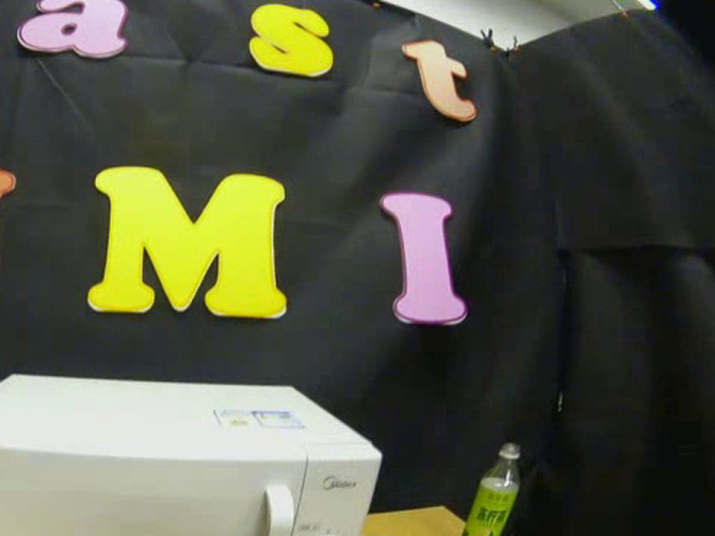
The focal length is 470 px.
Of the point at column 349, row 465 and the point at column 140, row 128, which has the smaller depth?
the point at column 349, row 465
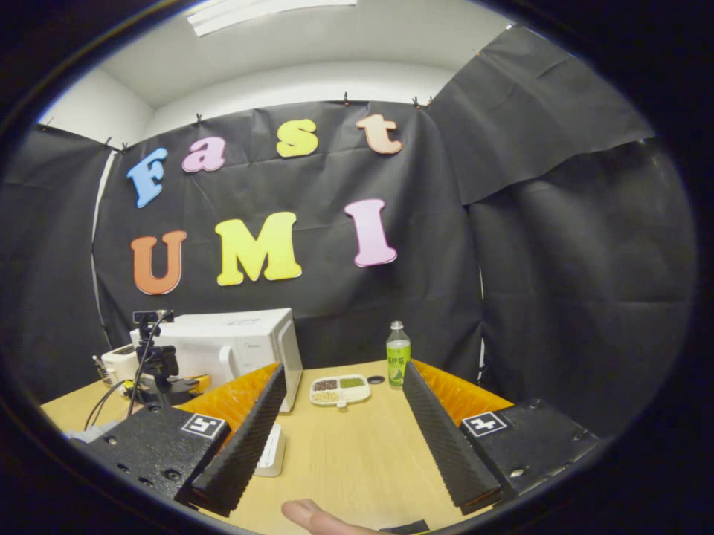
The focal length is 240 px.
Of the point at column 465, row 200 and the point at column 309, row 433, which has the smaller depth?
the point at column 309, row 433
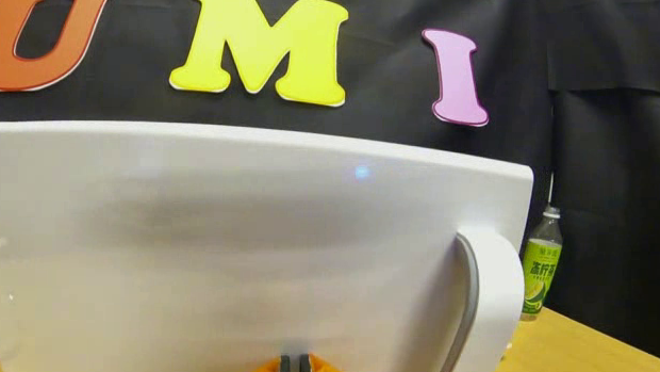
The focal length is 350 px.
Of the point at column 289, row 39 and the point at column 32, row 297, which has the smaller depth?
the point at column 32, row 297
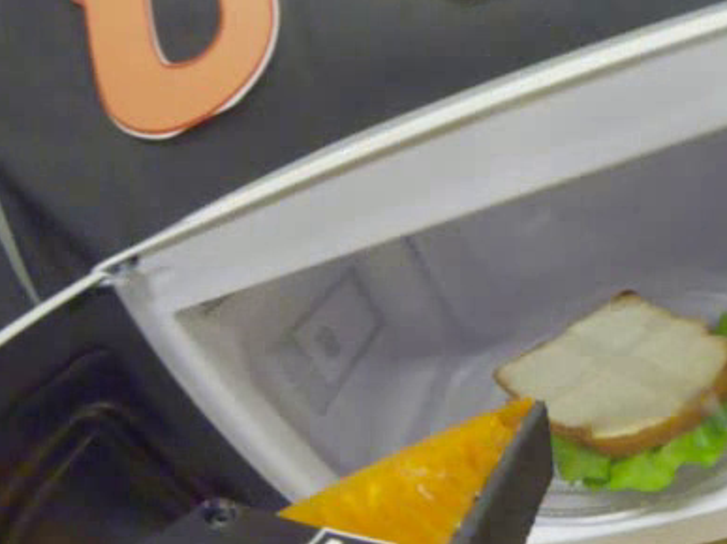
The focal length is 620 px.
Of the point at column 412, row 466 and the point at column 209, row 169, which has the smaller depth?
the point at column 412, row 466
